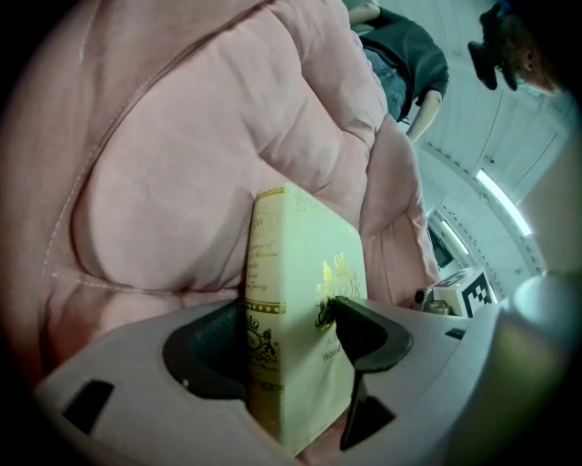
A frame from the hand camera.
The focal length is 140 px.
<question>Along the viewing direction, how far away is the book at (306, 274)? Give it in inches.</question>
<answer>3.2 in</answer>
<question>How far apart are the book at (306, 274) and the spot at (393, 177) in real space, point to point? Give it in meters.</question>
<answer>0.320 m</answer>
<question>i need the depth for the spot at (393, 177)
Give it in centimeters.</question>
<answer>25.8 cm</answer>
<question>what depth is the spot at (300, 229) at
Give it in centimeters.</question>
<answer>8.7 cm</answer>
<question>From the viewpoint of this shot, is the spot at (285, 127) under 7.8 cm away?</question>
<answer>no</answer>
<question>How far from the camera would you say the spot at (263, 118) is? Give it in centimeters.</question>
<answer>10.0 cm</answer>
